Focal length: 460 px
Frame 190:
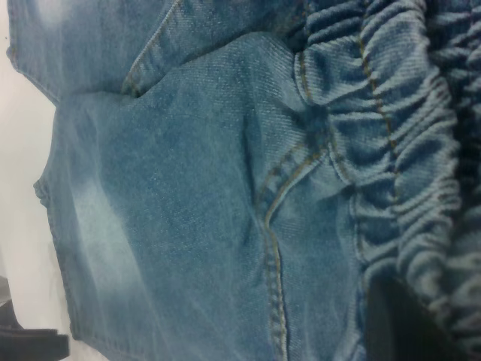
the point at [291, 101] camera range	0.152 m
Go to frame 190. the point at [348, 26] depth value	0.142 m
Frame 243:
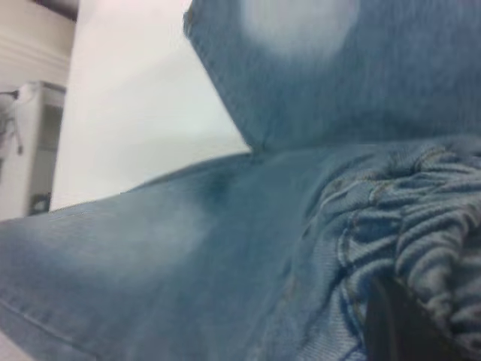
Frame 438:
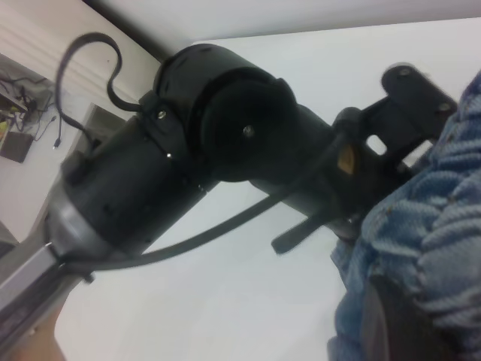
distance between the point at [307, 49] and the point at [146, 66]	0.482 m
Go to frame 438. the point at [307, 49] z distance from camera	0.591 m
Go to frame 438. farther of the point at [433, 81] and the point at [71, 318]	the point at [71, 318]
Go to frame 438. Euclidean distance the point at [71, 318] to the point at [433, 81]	0.681 m
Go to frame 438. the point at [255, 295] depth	0.496 m
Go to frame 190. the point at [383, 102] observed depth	0.134 m
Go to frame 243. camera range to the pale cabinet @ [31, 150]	1.796 m
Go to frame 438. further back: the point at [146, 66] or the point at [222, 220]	the point at [146, 66]
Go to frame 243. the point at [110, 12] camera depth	0.748 m
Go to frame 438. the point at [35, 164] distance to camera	1.929 m
